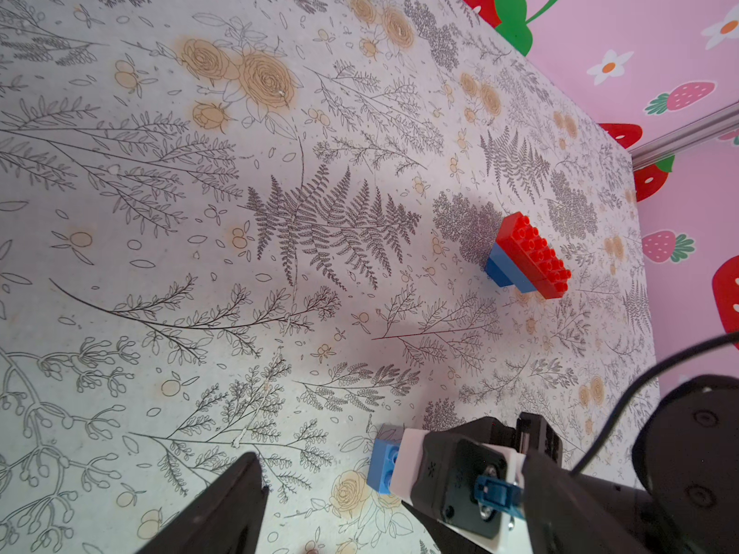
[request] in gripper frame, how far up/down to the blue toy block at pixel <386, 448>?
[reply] down 12.0 centimetres
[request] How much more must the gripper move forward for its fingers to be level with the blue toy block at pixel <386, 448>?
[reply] 9.5 centimetres
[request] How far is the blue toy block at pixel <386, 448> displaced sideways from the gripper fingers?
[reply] left 0.8 centimetres
